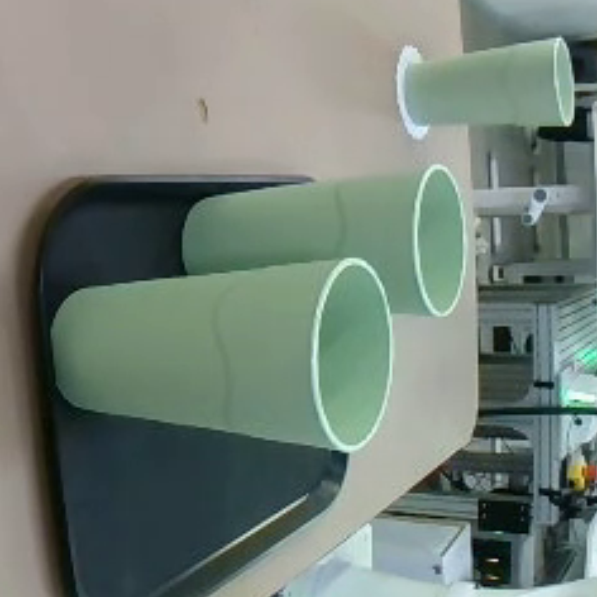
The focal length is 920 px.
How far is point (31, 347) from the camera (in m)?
0.45
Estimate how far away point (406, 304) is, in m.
0.49
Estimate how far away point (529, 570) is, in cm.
284.3
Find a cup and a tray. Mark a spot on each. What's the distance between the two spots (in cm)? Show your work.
Cup: at (403, 223), depth ≈ 47.0 cm
Tray: at (165, 507), depth ≈ 55.1 cm
Difference in the image plane ≈ 20.5 cm
Depth difference = 55.1 - 47.0 = 8.1 cm
Total distance = sqrt(difference in the image plane^2 + depth difference^2) = sqrt(20.5^2 + 8.1^2) = 22.0 cm
